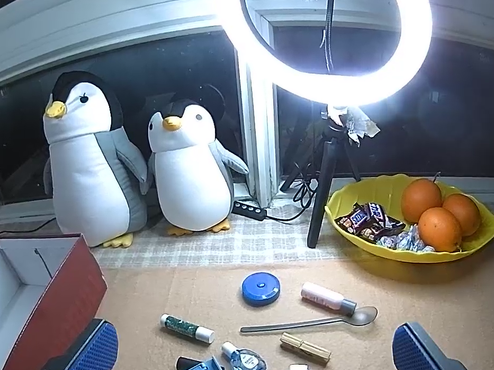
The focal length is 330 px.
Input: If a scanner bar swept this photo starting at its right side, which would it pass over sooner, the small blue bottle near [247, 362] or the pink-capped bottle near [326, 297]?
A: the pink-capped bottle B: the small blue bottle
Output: A
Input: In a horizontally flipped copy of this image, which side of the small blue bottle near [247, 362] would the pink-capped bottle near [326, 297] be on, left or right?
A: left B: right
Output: A
